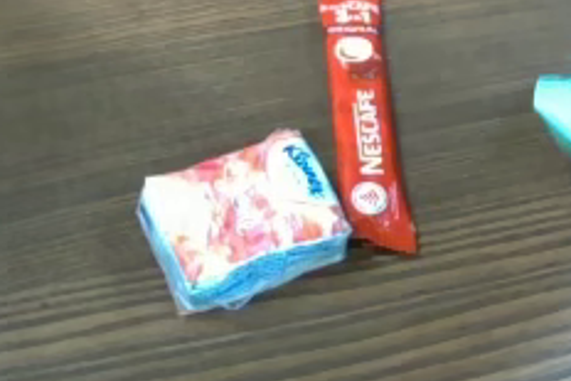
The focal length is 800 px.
width across the package @ (239, 217) - 7.2 centimetres.
estimated depth of the red-and-white packet - 40.5 centimetres.
